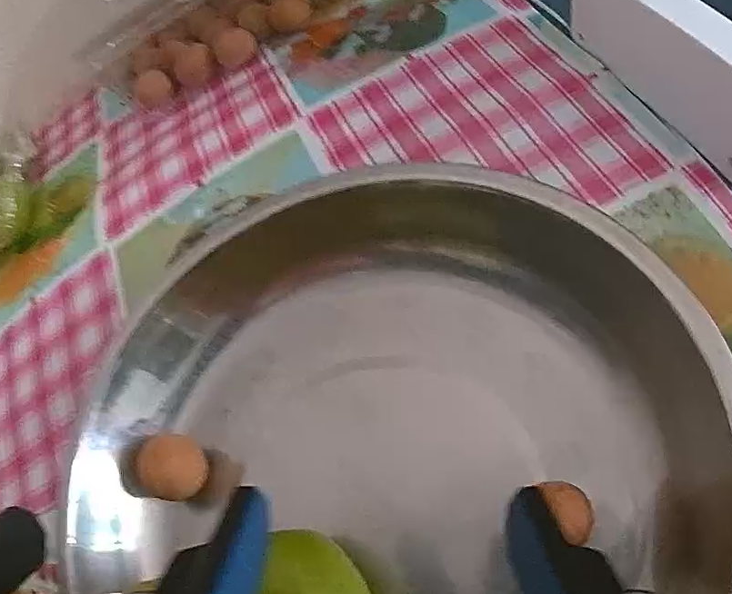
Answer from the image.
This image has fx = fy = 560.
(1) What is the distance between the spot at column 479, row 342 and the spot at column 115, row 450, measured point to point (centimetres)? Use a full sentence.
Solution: Going straight from the spot at column 479, row 342 to the spot at column 115, row 450 covers 14.5 centimetres.
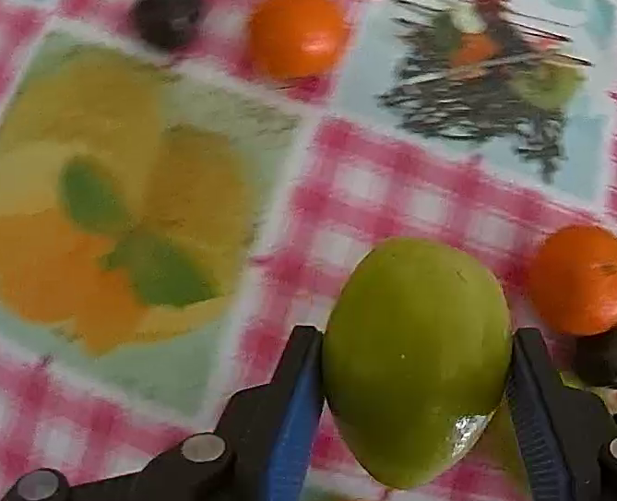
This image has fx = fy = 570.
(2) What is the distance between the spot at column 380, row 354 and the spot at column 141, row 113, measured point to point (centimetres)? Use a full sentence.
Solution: Going straight from the spot at column 380, row 354 to the spot at column 141, row 113 covers 14.1 centimetres.
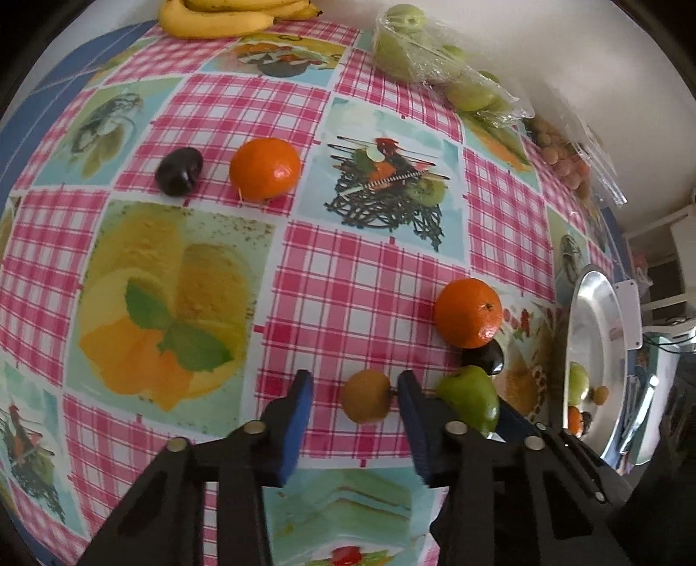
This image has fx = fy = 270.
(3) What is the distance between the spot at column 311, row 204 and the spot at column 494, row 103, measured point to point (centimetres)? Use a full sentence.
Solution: Going straight from the spot at column 311, row 204 to the spot at column 494, row 103 covers 22.6 centimetres.
